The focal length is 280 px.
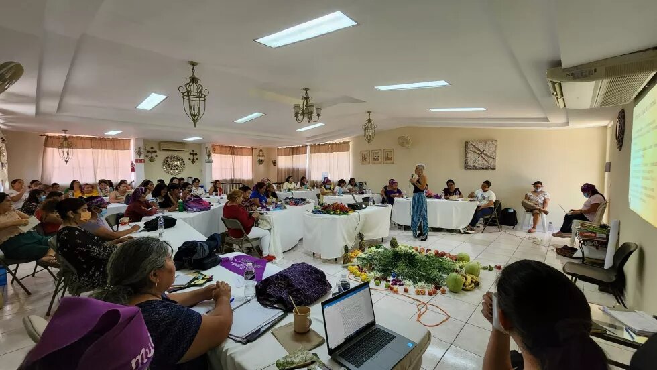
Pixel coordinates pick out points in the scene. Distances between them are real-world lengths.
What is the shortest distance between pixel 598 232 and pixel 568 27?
3284 millimetres

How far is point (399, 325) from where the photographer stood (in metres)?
1.46

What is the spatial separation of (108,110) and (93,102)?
58 centimetres

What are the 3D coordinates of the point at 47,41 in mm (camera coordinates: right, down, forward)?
(-2456, -1250, 2404)

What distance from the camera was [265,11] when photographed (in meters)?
1.98

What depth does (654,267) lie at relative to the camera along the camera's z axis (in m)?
2.14

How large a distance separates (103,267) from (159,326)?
5.53 feet

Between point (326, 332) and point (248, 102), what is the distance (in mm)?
4918

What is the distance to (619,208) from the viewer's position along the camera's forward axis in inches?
143

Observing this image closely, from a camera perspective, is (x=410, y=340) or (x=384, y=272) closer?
(x=410, y=340)

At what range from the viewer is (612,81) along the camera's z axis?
2211 mm

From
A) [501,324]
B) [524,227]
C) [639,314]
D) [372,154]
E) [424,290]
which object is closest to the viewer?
[501,324]

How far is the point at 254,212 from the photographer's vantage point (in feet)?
14.6

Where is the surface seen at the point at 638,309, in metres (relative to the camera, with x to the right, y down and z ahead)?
(2.83, 1.13, 2.51)

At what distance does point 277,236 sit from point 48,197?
3312 millimetres

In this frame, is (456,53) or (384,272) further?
(384,272)

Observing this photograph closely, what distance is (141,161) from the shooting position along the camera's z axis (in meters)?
8.97

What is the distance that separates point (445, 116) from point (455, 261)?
3611 mm

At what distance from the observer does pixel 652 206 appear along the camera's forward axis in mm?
1980

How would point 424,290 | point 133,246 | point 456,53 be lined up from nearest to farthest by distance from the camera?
point 133,246
point 456,53
point 424,290

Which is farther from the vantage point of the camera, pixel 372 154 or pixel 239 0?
pixel 372 154

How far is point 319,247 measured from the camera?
427 cm

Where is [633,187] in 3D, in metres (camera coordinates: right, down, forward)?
(2.82, 0.02, 2.54)
